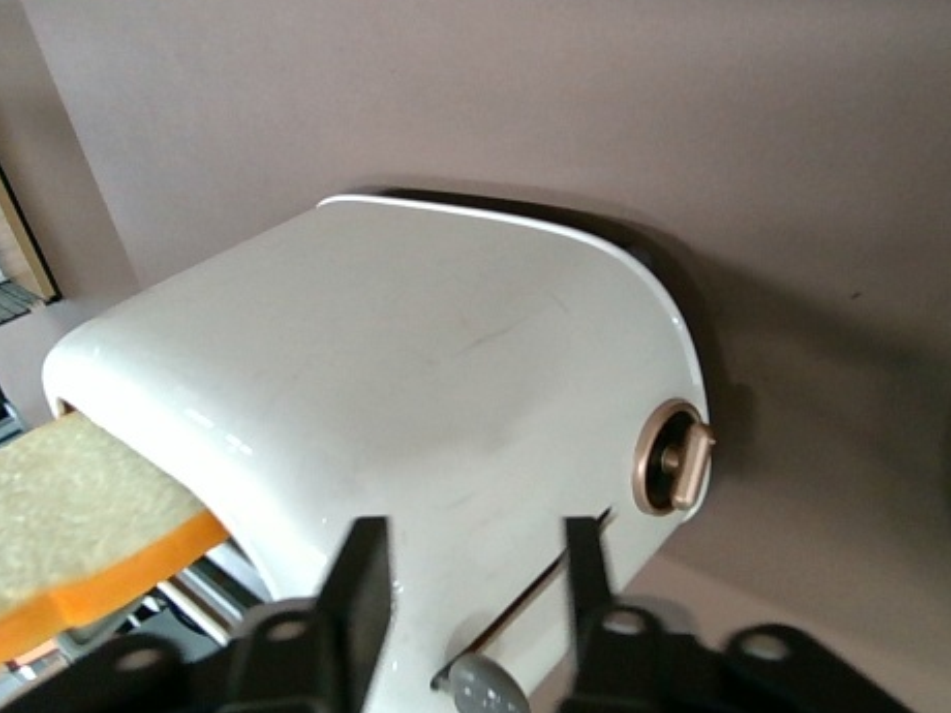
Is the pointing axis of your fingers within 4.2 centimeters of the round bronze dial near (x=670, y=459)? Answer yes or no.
No
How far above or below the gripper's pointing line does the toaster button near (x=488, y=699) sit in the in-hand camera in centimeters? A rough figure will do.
5 down
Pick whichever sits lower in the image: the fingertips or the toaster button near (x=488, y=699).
The toaster button near (x=488, y=699)
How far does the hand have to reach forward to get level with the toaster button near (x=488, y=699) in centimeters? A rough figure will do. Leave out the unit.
3
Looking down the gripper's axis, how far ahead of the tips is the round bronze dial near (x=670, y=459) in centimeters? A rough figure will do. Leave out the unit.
11
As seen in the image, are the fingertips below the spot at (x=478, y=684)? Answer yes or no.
No
